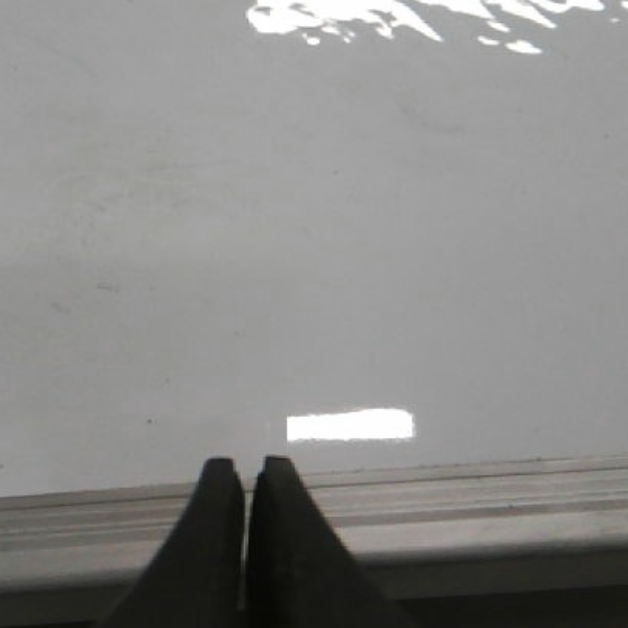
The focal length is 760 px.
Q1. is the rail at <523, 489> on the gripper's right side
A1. yes

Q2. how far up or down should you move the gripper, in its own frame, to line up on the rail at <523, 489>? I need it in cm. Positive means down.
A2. 3.1

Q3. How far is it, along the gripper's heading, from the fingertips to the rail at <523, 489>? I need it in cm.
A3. 5.0

